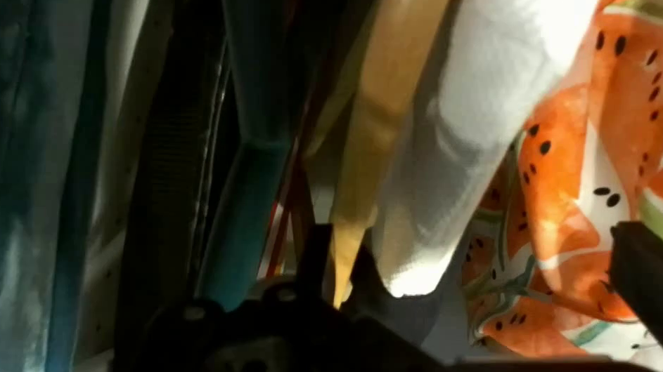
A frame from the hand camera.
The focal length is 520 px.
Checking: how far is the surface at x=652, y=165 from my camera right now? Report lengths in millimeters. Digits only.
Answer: 191
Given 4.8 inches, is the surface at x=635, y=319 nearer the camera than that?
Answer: Nope.
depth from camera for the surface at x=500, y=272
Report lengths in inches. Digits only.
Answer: 12.3
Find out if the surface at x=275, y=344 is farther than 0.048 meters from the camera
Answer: Yep.
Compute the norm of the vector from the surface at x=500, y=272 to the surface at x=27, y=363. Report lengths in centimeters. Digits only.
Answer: 24.7
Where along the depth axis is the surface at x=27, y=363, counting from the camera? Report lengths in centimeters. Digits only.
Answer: 15.2
